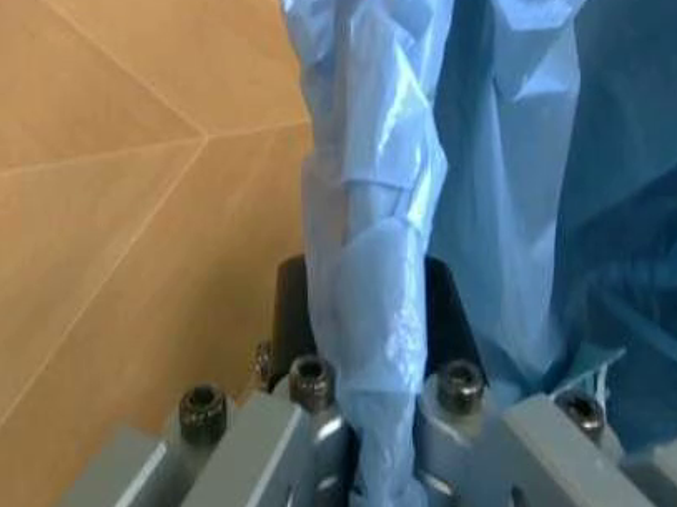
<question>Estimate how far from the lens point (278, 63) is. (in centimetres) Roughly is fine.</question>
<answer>I'd estimate 53 centimetres.</answer>
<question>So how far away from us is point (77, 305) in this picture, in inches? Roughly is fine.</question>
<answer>Estimated at 17 inches.</answer>
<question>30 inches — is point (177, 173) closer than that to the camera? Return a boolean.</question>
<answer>true</answer>
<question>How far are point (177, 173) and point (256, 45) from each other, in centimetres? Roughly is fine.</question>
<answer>Approximately 13 centimetres.</answer>
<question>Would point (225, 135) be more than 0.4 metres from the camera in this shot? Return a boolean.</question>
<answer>true</answer>
